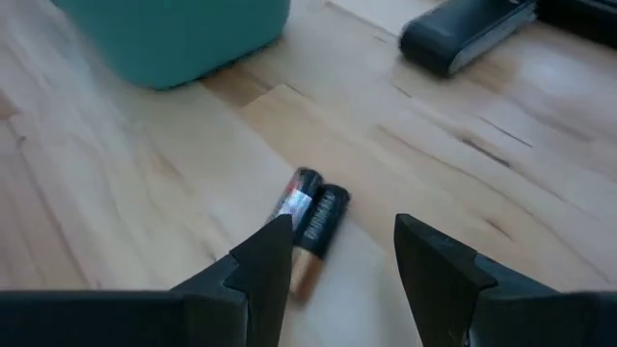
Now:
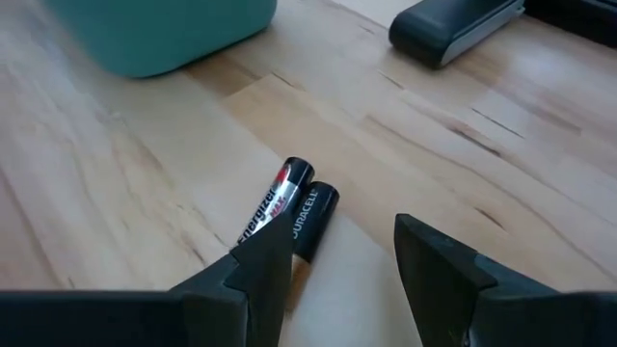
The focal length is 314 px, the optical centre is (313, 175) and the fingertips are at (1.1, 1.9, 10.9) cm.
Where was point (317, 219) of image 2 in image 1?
[329, 223]
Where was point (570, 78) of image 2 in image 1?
[581, 85]
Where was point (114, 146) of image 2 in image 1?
[135, 155]
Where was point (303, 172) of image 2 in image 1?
[311, 181]
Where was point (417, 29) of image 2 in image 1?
[427, 38]
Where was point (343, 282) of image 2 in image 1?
[350, 285]
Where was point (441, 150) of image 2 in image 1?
[449, 160]
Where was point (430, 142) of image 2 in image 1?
[438, 151]
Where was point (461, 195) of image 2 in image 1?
[468, 204]
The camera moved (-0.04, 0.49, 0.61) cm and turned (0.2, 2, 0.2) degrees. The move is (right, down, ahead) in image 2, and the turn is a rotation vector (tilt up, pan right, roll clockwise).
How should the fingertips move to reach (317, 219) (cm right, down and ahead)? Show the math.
In image 1: (329, 223)
Lens distortion: small
With the camera's turn undone = (329, 223) rotated by (-0.2, -2, -0.2) degrees = (318, 224)
Disparity in y = 224 - 219 = 5 px, too small to triangulate
Estimated depth ≈ 12.3 cm
Right of the camera = (x - centre x) · depth / focal length = (317 - 313) · 12.3 / 314 = 0.2 cm
Down from the camera = (y - centre y) · depth / focal length = (219 - 175) · 12.3 / 314 = 1.7 cm
From the fingertips = (right, down, depth) - fingertips = (0.2, 1.7, 12.3) - (1.1, 1.9, 10.9) = (-0.9, -0.2, 1.4) cm
Between the fingers? maybe
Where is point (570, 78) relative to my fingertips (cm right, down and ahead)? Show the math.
In image 1: (581, 85)
Lens distortion: small
With the camera's turn undone = (581, 85) rotated by (-0.2, -2, -0.2) degrees = (562, 88)
Disparity in y = 88 - 78 = 10 px
Pixels from centre = 88 - 175 = -87 px
Depth = (focal length · move down - pixels from centre · move ahead) / disparity = (314 · 0.49 - (-87) · 0.61) / 10 = (153.86 - (-53.07)) / 10 = 206.93 / 10 = 20.7 cm
Right of the camera ≈ 17.2 cm
Down from the camera ≈ -6.5 cm
From the fingertips = (right, down, depth) - fingertips = (17.2, -6.5, 20.7) - (1.1, 1.9, 10.9) = (16.1, -8.4, 9.8) cm
Between the fingers? no
